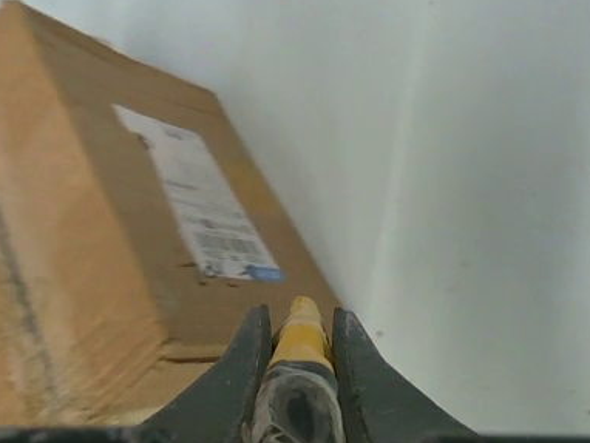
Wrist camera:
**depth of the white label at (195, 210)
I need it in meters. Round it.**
0.34 m.

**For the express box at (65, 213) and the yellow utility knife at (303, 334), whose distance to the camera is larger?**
The express box.

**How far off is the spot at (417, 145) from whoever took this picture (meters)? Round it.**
0.39 m.

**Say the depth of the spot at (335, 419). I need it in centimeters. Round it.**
9 cm.

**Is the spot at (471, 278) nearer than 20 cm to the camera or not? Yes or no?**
No.

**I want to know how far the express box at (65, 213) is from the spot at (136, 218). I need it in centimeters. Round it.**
4 cm.

